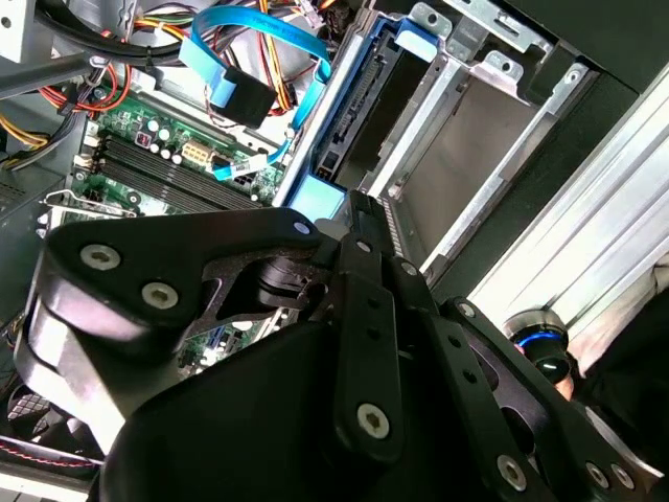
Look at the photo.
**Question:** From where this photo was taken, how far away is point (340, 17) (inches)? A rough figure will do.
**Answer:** Its depth is about 10 in.

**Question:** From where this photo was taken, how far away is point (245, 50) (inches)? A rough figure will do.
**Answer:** Its depth is about 11 in.

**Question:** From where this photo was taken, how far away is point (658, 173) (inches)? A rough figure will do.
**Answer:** Its depth is about 14 in.

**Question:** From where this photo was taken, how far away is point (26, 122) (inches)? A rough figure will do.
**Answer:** Its depth is about 13 in.

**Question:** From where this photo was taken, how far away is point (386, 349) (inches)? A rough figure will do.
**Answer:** Its depth is about 3 in.

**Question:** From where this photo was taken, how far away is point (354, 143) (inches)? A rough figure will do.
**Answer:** Its depth is about 7 in.

